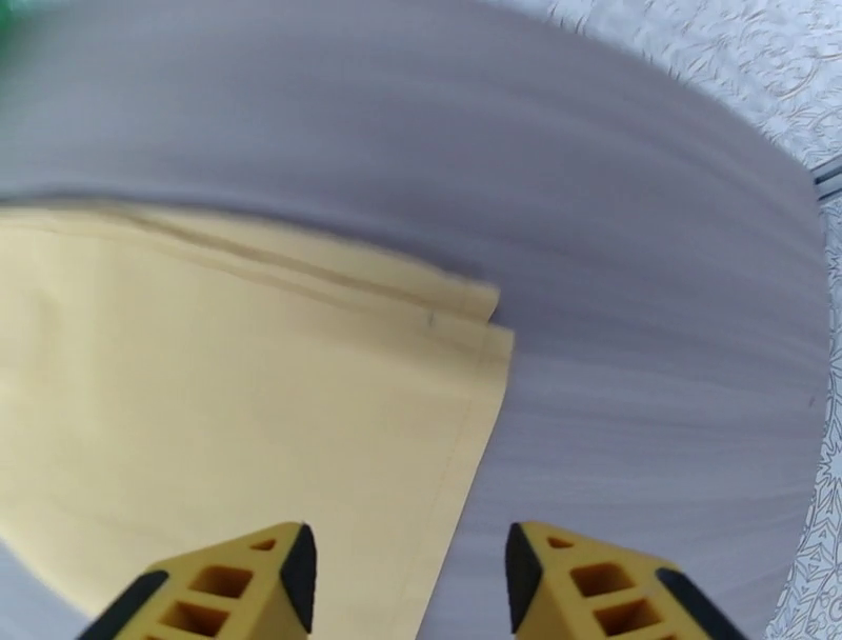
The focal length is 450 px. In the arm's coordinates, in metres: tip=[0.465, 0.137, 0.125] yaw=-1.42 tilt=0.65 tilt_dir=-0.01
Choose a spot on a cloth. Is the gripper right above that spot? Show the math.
Cloth: at (212, 422)
Spot straight below the gripper: (396, 470)
Error right in the image ≈ -0.087 m
Error up in the image ≈ 0.020 m
Image right, in the arm's axes = (cos(yaw), sin(yaw)) = (cos(-1.42), sin(-1.42)) = (0.150, -0.989)
Image up, in the arm's axes = (-sin(yaw), cos(yaw)) = (0.989, 0.150)
Move = error right × image right + error up × image up = -0.087 × (0.150, -0.989) + 0.020 × (0.989, 0.150) = (0.007, 0.089) m
New position = tip + move = (0.465, 0.137) + (0.007, 0.089) = (0.472, 0.226) m
Distance to move = √(0.007² + 0.089²) = 0.089 m
Lined up (within 0.02 m)? 0.089 ≥ 0.02, so no
